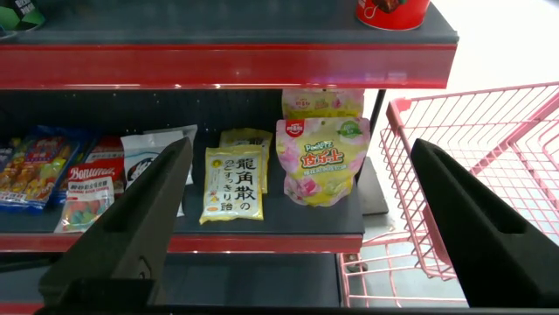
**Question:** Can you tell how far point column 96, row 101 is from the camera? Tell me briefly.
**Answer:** Depth: 68.9 cm.

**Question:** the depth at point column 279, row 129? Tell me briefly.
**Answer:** Maybe 54.0 cm.

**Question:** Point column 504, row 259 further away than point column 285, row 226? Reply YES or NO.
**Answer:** NO

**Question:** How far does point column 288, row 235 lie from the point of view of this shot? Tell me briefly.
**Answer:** Its depth is about 60.3 cm.

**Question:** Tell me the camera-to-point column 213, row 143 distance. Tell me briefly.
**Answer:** Depth: 71.5 cm.

